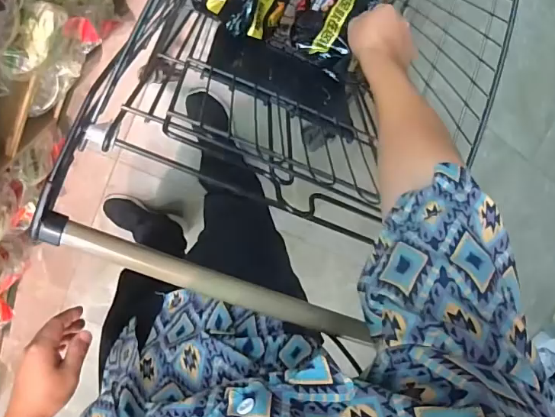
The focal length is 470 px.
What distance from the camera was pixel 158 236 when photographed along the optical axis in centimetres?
126.4

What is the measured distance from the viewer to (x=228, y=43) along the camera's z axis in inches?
25.74

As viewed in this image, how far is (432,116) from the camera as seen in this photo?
1.525 ft

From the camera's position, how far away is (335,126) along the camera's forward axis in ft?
2.040

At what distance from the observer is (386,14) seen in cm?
55.7

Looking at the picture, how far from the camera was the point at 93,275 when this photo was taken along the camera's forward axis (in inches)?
59.47

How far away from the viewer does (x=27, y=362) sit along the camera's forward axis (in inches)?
17.37

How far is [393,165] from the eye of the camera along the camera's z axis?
17.70 inches

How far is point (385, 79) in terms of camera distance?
0.498 meters

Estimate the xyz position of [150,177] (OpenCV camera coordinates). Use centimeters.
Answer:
(-37.6, -9.3, 135.8)

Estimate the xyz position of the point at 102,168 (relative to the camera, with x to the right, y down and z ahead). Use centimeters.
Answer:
(-51.7, -12.4, 133.0)
